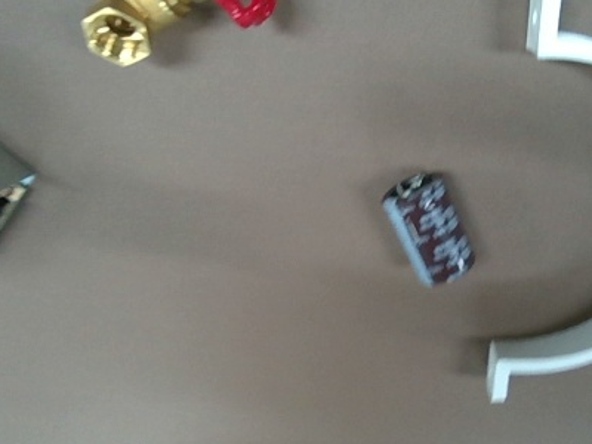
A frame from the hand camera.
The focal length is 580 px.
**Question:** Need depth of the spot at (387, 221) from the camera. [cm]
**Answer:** Approximately 28.9 centimetres.

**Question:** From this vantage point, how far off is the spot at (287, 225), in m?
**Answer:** Approximately 0.298 metres.

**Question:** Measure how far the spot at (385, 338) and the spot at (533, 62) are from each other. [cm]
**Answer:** Approximately 16.0 centimetres.

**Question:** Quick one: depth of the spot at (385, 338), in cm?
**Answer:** Approximately 31.5 centimetres.

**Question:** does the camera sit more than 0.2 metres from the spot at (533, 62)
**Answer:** Yes.

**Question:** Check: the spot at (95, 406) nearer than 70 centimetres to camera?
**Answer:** Yes.

